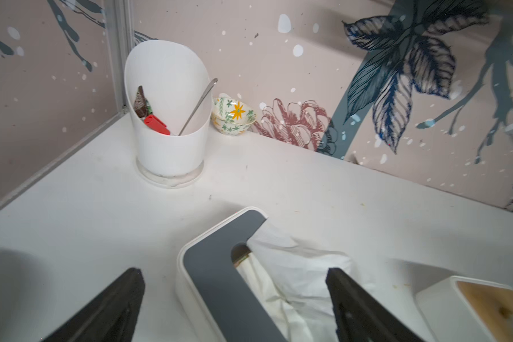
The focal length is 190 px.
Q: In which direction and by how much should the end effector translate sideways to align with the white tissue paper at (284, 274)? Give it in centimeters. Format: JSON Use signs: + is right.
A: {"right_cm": 4.8}
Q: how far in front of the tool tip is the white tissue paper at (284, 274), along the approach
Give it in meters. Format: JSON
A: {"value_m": 0.064}
